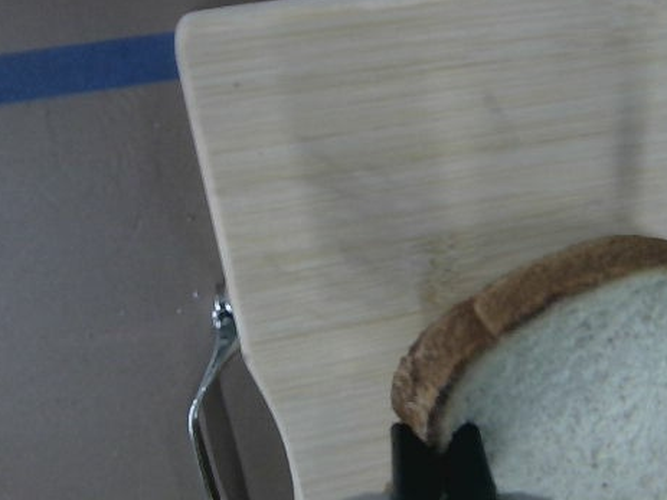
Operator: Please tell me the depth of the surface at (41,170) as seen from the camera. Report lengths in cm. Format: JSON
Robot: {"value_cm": 15.0}
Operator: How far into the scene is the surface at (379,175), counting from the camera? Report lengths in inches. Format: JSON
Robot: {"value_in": 5.7}
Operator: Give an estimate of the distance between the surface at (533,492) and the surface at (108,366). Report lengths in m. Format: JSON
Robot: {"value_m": 0.110}
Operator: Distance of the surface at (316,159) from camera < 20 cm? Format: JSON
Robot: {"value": true}
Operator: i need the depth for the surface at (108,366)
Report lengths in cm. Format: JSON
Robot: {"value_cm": 17.4}
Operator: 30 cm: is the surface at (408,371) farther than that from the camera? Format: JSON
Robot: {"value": false}
